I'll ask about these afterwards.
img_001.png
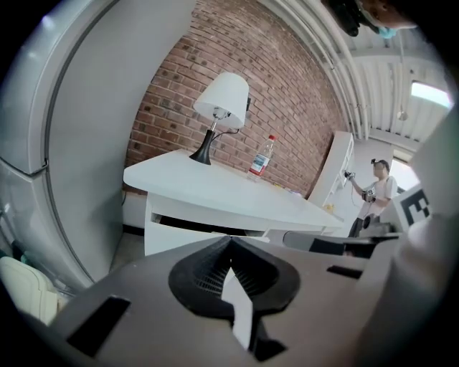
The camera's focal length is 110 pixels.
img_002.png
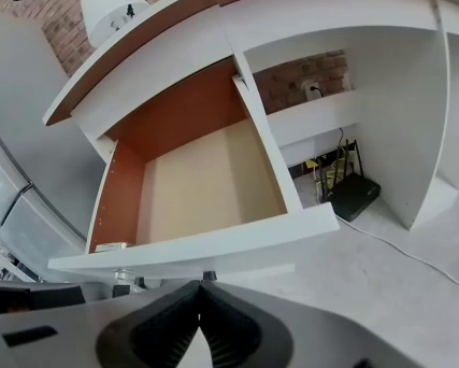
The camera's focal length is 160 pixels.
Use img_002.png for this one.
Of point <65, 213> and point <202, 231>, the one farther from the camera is point <65, 213>.
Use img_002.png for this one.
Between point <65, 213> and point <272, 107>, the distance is 0.980 meters.
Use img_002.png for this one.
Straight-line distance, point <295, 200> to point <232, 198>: 0.143 meters.
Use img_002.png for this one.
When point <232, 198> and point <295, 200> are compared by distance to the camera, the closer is point <295, 200>.
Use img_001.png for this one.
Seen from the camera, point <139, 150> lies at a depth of 0.552 meters.
